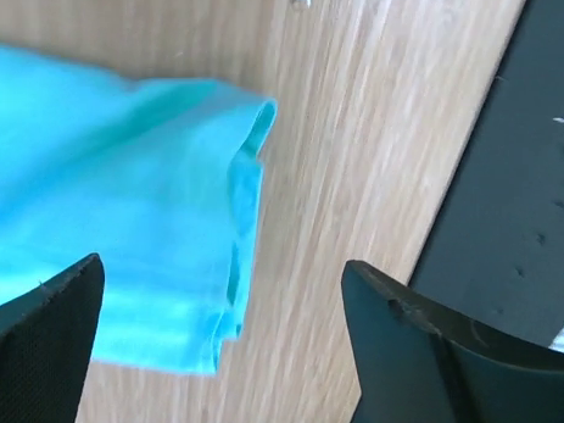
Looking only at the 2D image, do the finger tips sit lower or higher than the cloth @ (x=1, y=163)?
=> lower
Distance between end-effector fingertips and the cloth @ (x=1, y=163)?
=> ~6.2 in
